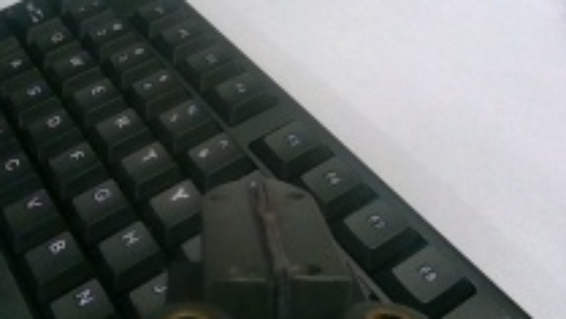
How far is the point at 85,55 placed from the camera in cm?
21.1

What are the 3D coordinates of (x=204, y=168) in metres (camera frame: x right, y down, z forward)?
(-0.024, 0.003, 0.176)

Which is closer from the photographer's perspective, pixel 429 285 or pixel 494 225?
pixel 429 285

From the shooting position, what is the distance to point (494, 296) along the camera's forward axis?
0.154 metres

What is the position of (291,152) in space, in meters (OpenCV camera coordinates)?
(0.002, -0.002, 0.180)

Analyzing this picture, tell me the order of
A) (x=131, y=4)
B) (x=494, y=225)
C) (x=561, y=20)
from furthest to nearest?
(x=561, y=20), (x=131, y=4), (x=494, y=225)

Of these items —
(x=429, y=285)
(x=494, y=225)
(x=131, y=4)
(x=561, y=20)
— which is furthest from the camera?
(x=561, y=20)

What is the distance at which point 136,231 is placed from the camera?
16.2 cm

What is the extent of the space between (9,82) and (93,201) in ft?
0.224

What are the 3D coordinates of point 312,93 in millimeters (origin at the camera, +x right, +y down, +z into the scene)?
(10, -25, 229)

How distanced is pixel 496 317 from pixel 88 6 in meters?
0.183

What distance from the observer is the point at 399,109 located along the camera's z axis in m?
0.225

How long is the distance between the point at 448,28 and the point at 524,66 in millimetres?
34

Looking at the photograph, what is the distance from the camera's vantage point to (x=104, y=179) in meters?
0.177

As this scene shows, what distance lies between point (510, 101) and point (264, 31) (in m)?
0.099

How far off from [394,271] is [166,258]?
0.200 ft

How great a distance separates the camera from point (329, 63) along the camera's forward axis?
241mm

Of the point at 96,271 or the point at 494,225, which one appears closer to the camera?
the point at 96,271

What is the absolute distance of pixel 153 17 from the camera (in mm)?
224

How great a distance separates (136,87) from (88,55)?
0.094ft

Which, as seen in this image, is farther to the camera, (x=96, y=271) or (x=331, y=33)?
(x=331, y=33)

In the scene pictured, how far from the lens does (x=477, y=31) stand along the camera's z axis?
0.255m

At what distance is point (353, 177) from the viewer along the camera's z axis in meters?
0.174
